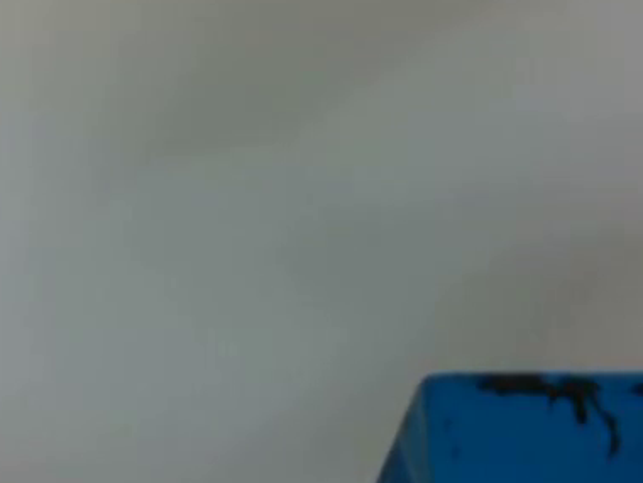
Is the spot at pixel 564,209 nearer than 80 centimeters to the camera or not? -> Yes
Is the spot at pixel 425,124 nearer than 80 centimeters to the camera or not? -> Yes
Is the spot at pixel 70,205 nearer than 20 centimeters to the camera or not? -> No
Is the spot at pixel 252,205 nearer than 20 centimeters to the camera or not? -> No
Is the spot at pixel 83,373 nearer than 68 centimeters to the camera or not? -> Yes
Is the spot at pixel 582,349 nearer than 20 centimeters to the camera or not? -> No
